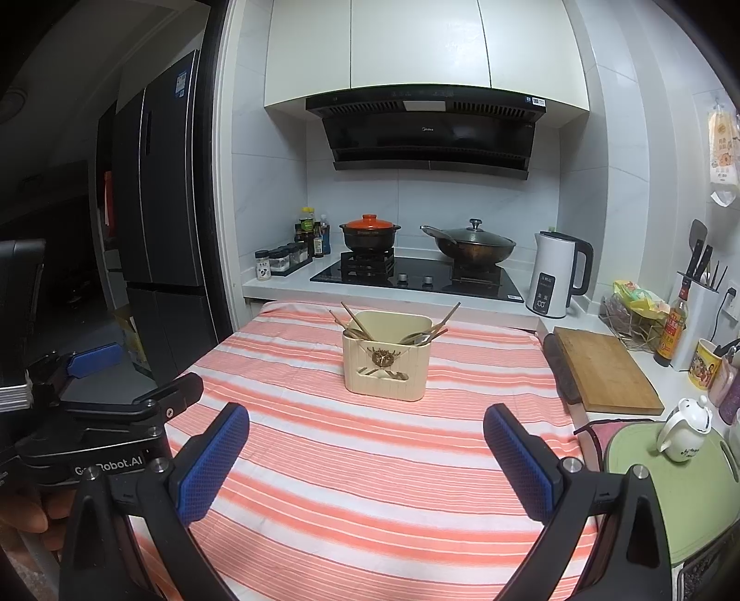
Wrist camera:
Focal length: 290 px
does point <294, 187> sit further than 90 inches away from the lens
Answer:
no
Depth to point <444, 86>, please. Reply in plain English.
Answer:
About 27.4 inches.
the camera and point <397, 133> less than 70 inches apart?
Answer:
yes
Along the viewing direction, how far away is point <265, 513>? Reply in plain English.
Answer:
The camera is 12.0 inches from point <265, 513>.
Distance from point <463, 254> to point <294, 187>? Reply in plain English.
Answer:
Around 33.9 inches, point to point.
